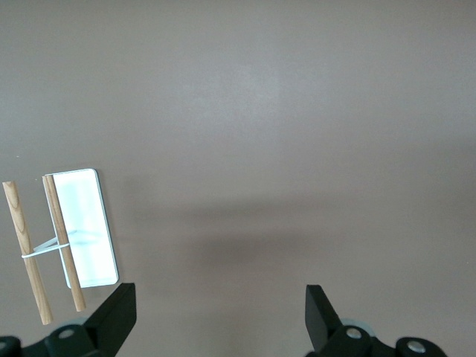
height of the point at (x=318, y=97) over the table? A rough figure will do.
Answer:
0.00 m.
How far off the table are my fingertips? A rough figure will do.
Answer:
0.40 m.
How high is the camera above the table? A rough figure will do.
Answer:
0.55 m.
